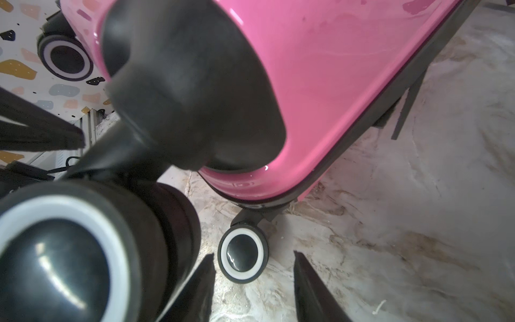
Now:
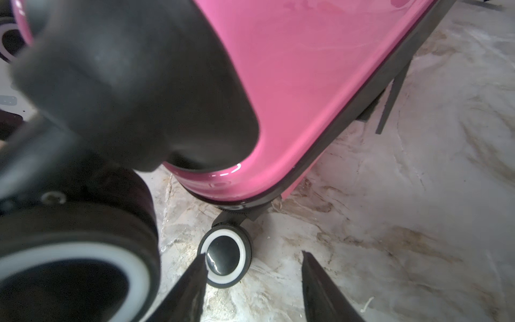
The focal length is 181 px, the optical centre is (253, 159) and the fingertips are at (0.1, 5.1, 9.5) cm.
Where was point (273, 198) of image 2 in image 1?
[292, 199]
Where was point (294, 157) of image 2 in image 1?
[312, 161]
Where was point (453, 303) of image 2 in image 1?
[469, 310]
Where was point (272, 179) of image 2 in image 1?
[292, 181]
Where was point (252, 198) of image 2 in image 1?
[271, 198]
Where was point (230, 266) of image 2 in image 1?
[248, 263]
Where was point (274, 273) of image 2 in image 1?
[287, 271]
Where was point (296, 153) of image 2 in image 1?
[314, 158]
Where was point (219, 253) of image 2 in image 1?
[238, 251]
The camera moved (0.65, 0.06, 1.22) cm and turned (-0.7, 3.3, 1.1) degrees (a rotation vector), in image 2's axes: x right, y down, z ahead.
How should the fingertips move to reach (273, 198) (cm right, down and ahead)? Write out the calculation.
Same point in image 1: (292, 199)
Lens distortion: small
Without the rotation = (292, 199) rotated by (0.7, -3.3, -1.1) degrees = (282, 196)
Disparity in x = 282 - 273 = 9 px, too small to triangulate
Depth by eye ≈ 11.6 cm
Right of the camera ≈ 1.3 cm
Down from the camera ≈ 2.3 cm
From the fingertips = (right, down, depth) - fingertips = (1.3, 2.3, 11.6) - (0.1, 5.1, 9.5) = (1.2, -2.8, 2.1) cm
Between the fingers? no
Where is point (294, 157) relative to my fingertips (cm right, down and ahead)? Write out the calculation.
Same point in image 1: (312, 161)
Lens distortion: small
Without the rotation = (312, 161) rotated by (0.7, -3.3, -1.1) degrees = (301, 158)
Disparity in x = 301 - 294 = 7 px, too small to triangulate
Depth by eye ≈ 9.7 cm
Right of the camera = (x - centre x) · depth / focal length = (294 - 253) · 9.7 / 181 = 2.2 cm
Down from the camera = (y - centre y) · depth / focal length = (157 - 159) · 9.7 / 181 = -0.1 cm
From the fingertips = (right, down, depth) - fingertips = (2.2, -0.1, 9.7) - (0.1, 5.1, 9.5) = (2.1, -5.2, 0.2) cm
Between the fingers? no
